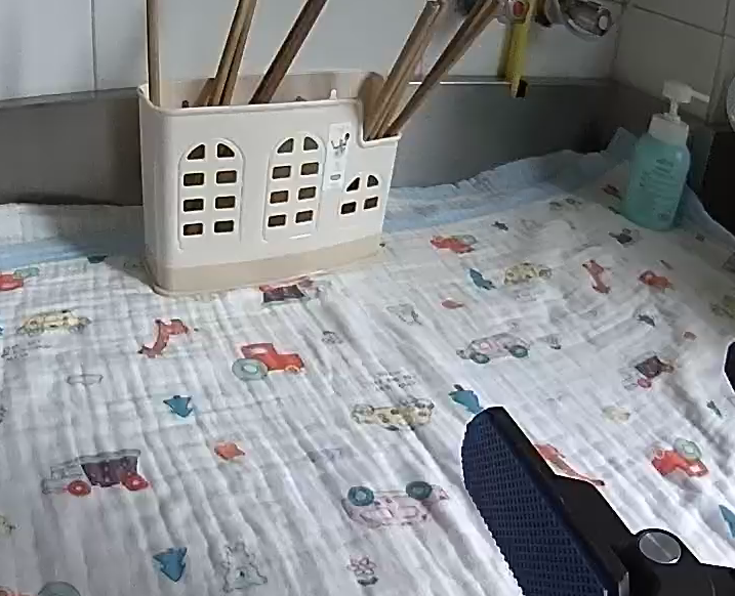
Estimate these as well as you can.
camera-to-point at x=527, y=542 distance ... 9.6 cm
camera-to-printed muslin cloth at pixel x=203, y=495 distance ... 30.2 cm
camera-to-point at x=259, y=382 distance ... 38.0 cm
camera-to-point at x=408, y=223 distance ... 59.1 cm
